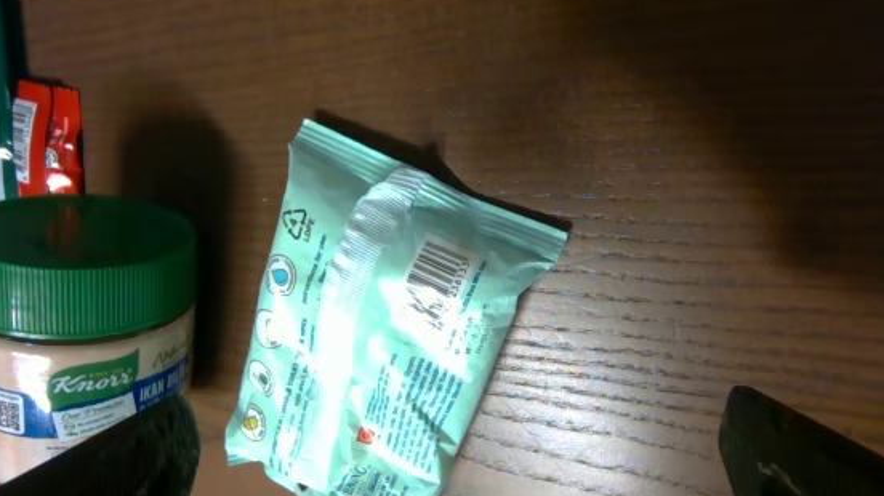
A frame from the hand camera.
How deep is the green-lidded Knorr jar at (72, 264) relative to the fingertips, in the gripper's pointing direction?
Roughly 5.9 cm.
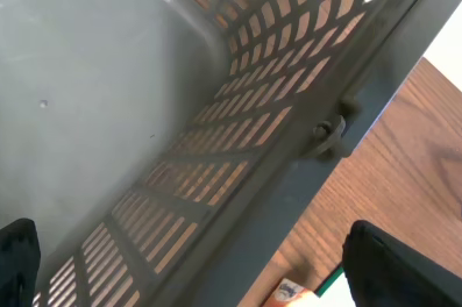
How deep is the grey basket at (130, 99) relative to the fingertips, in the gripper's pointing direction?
Roughly 27.6 cm.
